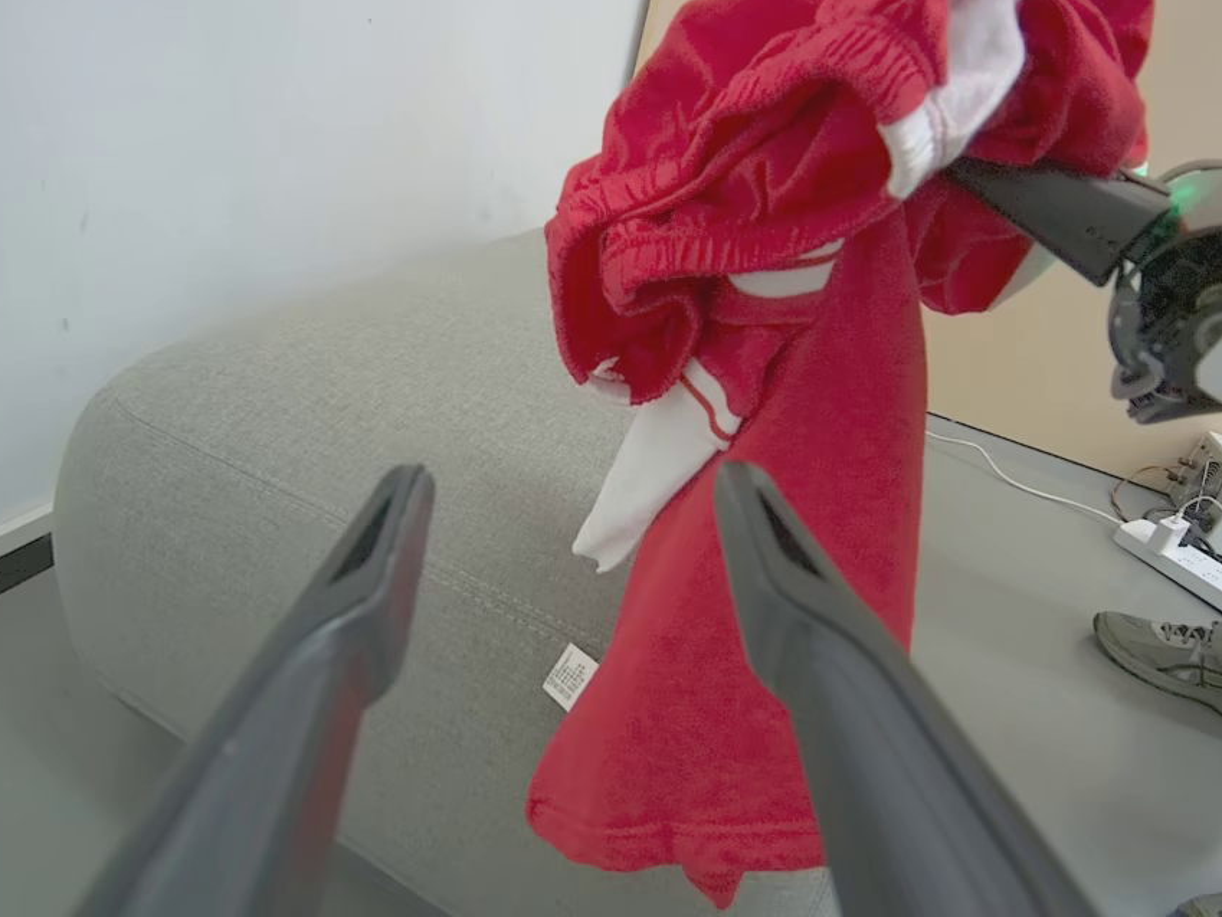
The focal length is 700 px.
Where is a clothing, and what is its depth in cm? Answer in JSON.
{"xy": [785, 169], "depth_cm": 19.9}
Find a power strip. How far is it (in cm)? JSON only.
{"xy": [1182, 557], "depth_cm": 121.2}
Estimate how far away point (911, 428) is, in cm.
22.3
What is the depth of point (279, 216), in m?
0.832
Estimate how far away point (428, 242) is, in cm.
110.6
